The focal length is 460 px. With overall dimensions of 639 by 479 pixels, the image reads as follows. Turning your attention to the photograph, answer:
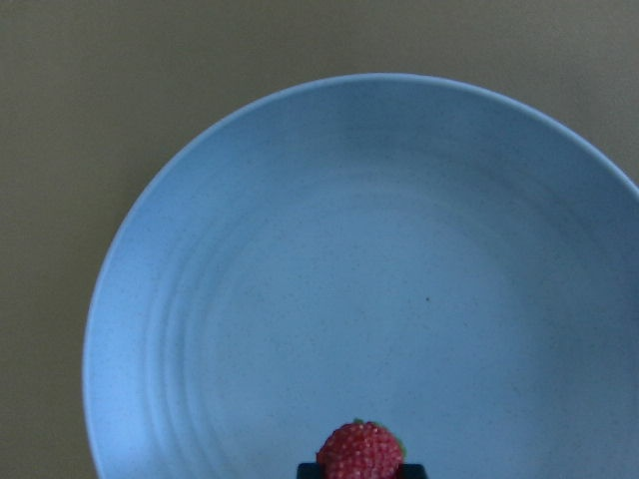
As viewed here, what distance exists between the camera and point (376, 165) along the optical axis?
183 millimetres

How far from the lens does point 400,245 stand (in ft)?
0.609

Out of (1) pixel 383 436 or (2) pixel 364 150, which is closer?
(1) pixel 383 436

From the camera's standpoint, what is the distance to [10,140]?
22.8cm

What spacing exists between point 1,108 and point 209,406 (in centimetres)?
18.0

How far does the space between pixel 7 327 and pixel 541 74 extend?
26.8cm

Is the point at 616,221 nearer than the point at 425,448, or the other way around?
the point at 616,221

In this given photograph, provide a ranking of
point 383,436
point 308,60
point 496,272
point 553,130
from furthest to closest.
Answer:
point 308,60 > point 496,272 > point 553,130 > point 383,436

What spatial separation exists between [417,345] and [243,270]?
0.079m

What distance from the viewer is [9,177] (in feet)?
0.748

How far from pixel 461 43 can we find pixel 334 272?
0.348ft

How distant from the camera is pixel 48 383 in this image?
8.73 inches

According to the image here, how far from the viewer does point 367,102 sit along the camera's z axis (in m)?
0.167

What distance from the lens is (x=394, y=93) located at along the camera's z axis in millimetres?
163

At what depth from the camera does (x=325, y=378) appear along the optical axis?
0.192m

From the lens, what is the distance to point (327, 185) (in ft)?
0.617

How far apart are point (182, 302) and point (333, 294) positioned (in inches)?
2.57

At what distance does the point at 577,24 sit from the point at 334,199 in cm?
11.5

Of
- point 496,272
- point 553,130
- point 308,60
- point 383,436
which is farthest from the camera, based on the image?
point 308,60

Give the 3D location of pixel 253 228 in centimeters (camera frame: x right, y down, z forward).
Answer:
(-2.9, -0.4, 19.4)

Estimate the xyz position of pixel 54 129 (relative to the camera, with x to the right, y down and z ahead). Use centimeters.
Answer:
(-12.9, -5.3, 22.3)

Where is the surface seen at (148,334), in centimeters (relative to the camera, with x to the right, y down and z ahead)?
(-7.3, 4.1, 19.5)

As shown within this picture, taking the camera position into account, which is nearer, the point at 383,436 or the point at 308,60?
the point at 383,436
